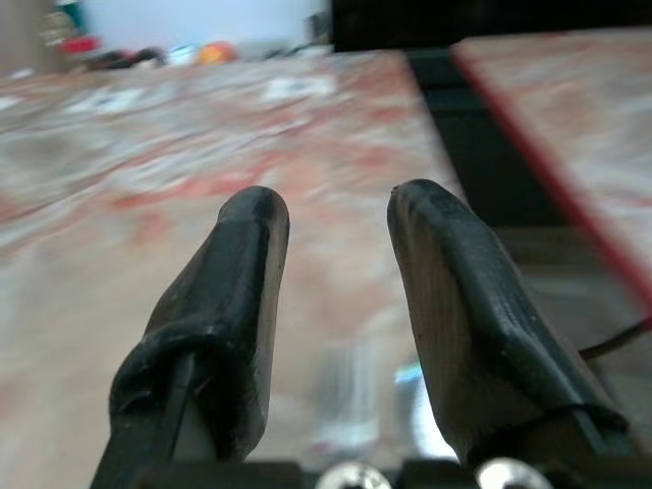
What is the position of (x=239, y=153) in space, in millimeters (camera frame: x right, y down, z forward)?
(-85, -87, 408)

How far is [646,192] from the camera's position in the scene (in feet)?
0.894

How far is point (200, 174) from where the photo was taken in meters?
0.374

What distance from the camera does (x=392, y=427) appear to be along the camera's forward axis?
16.3 centimetres

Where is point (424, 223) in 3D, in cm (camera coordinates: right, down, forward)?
(1.9, -0.3, 8.0)

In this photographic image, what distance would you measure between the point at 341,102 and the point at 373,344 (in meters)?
0.392

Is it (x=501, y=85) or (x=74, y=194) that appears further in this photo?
(x=501, y=85)

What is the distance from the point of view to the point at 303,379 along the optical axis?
0.611 feet

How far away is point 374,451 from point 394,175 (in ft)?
0.768

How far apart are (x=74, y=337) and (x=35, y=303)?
0.050 m

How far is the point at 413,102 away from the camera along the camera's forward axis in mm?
498

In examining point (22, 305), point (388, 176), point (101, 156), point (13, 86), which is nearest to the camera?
point (22, 305)

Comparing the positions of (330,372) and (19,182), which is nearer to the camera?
(330,372)

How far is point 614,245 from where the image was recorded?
0.776 ft

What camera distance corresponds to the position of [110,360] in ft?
0.661

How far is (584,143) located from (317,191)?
228mm

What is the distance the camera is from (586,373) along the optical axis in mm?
65

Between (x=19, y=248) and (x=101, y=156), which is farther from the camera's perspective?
(x=101, y=156)

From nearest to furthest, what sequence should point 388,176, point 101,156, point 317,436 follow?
point 317,436 → point 388,176 → point 101,156

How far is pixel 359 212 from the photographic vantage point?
30.0 cm

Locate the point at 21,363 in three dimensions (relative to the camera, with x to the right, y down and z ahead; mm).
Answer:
(-152, 61, 205)

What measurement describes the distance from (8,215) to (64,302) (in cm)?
15.6
